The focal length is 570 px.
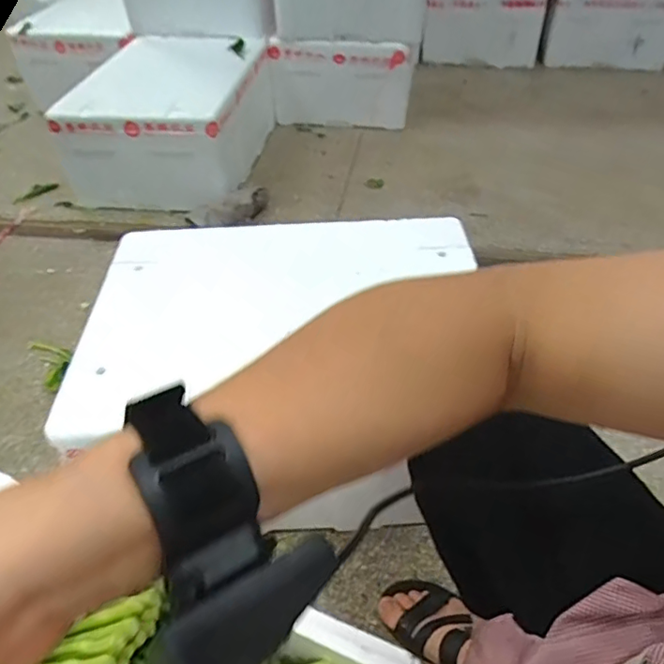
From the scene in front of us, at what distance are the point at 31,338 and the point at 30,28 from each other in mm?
1391

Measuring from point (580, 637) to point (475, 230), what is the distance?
3.669ft

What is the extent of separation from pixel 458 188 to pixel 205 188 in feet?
2.238

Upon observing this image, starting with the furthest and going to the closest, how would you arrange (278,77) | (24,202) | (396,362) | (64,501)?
(278,77) > (24,202) > (396,362) > (64,501)

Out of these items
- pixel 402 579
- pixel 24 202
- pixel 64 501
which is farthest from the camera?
pixel 24 202

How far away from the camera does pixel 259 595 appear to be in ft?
0.640

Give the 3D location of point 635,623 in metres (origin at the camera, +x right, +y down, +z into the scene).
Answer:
(0.220, 0.211, 0.410)

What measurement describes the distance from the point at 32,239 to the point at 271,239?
0.858 m

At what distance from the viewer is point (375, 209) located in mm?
1538

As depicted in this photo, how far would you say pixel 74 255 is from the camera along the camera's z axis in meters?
1.401

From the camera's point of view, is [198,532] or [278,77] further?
[278,77]

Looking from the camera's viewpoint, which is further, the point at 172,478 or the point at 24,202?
the point at 24,202

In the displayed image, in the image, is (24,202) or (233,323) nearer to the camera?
(233,323)

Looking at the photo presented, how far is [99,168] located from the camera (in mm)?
1464

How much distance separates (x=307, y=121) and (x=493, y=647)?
5.708 ft

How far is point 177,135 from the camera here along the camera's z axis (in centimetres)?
137.2

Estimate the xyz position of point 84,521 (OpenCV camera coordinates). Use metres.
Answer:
(-0.074, 0.057, 0.169)

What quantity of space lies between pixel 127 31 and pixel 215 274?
4.631 feet

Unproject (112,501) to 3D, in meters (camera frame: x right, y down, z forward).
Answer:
(-0.067, 0.052, 0.174)

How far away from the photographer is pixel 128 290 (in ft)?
2.920

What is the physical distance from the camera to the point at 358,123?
184.7 cm

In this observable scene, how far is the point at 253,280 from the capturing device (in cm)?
97.5

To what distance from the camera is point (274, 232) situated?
3.104ft
